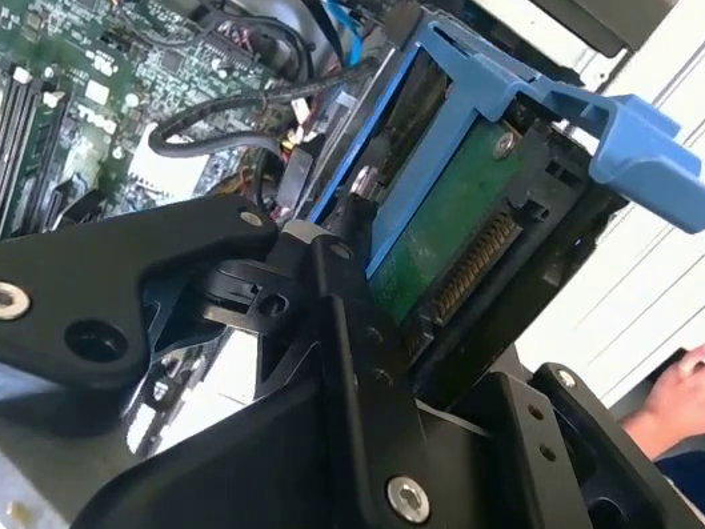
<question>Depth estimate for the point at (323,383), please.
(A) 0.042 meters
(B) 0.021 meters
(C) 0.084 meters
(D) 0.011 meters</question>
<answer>C</answer>
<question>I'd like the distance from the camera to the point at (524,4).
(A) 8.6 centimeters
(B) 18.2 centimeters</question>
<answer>B</answer>
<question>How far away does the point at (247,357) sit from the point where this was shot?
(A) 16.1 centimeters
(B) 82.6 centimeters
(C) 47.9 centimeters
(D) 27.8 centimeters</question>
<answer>D</answer>
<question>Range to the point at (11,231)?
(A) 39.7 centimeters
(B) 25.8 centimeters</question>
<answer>A</answer>
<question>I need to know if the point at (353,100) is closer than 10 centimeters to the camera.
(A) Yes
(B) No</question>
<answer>B</answer>
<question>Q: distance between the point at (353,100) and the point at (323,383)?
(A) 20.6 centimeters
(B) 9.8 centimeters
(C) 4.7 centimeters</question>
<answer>A</answer>
